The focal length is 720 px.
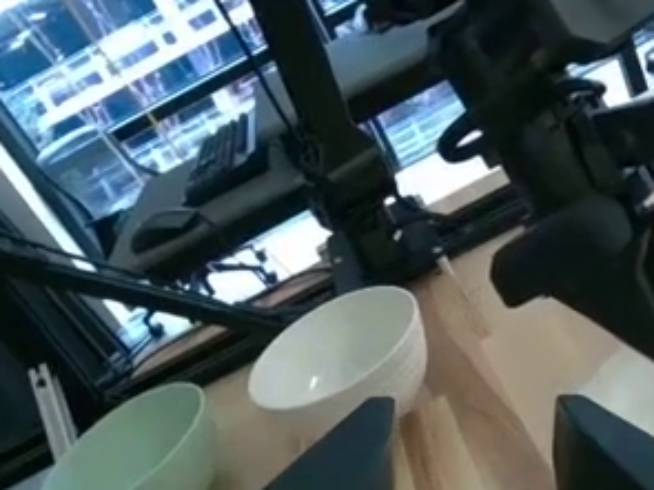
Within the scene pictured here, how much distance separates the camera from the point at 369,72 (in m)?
1.17

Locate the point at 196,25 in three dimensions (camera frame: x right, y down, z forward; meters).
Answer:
(-0.634, -1.084, 3.789)

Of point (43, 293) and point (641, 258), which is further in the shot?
point (43, 293)

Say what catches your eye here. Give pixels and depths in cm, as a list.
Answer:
- mint bowl (129,453): 64.9 cm

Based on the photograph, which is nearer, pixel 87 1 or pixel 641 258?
pixel 641 258

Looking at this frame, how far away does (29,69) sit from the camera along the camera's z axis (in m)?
3.78

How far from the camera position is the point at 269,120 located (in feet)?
4.57

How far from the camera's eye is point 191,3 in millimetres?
3755

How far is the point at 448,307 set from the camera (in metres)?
0.69

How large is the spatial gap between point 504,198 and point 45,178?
10.973ft

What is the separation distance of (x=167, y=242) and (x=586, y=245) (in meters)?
0.93

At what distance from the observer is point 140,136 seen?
390.7 centimetres

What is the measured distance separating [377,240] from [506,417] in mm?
296

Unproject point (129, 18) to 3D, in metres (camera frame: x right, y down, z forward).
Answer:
(-0.945, -1.094, 3.751)

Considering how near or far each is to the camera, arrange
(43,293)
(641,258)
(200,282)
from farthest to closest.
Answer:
(200,282), (43,293), (641,258)

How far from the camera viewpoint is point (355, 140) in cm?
70.5

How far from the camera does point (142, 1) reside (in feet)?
12.24

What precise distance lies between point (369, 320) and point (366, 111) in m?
0.57
